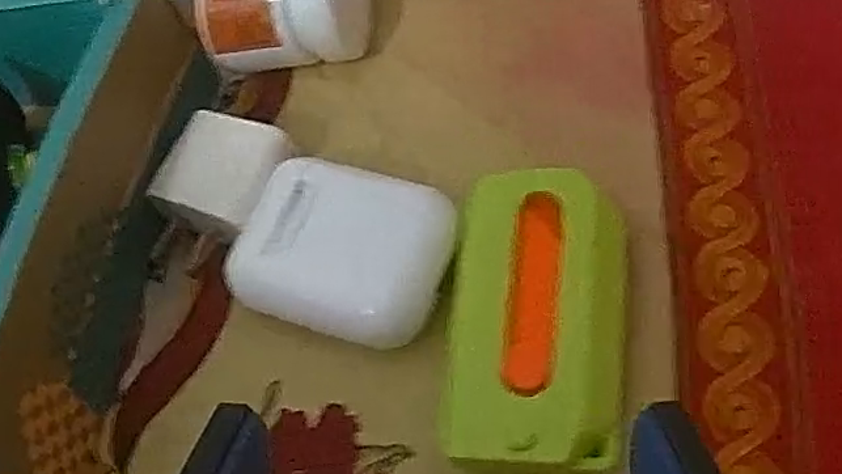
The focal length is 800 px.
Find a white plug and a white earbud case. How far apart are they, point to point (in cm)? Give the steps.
White plug: pixel (218, 169), depth: about 21.5 cm
White earbud case: pixel (345, 248), depth: about 19.3 cm
Gap across the image: about 4.3 cm
Depth gap = 21.5 - 19.3 = 2.2 cm
Straight-line distance = sqrt(gap across the image^2 + depth gap^2) = sqrt(4.3^2 + 2.2^2) = 4.8 cm
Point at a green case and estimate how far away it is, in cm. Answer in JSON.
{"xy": [534, 320], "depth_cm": 17.5}
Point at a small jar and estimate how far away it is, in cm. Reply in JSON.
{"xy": [284, 1], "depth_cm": 22.2}
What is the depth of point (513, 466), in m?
0.166
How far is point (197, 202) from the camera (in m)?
0.211
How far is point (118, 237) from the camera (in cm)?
21.1
